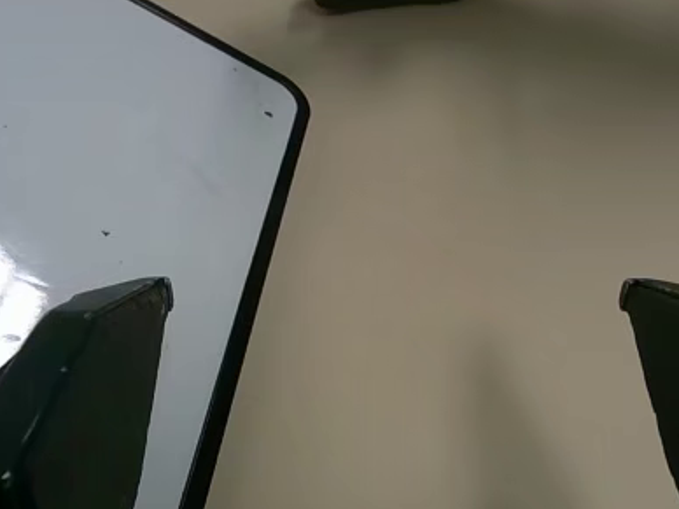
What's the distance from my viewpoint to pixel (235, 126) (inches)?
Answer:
Roughly 8.2 inches from the viewpoint.
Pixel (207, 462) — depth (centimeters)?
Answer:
About 13.8 centimeters from the camera.
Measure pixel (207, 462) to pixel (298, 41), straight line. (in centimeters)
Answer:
Just about 20.2 centimeters.
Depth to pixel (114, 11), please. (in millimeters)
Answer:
Its depth is about 216 millimeters.
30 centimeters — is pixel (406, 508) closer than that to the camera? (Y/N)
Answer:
Y
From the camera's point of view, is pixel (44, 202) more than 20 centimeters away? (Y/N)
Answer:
N
